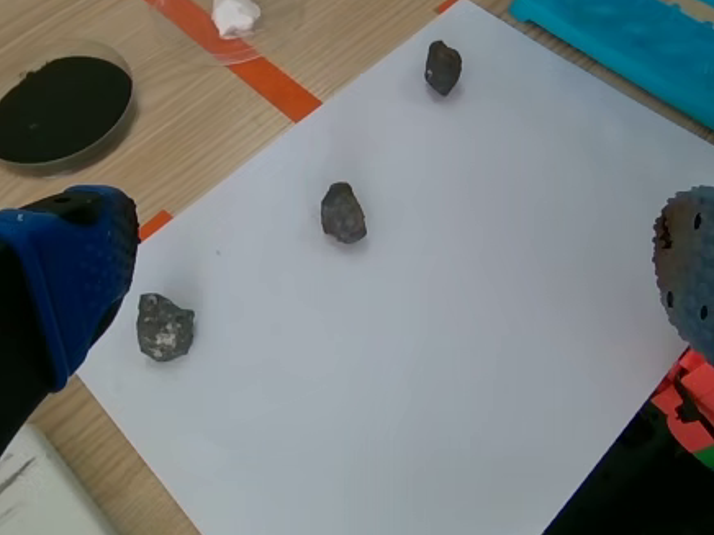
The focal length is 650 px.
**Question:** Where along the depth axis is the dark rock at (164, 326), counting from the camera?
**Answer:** 10.6 in

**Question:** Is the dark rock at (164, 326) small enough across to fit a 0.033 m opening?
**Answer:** yes

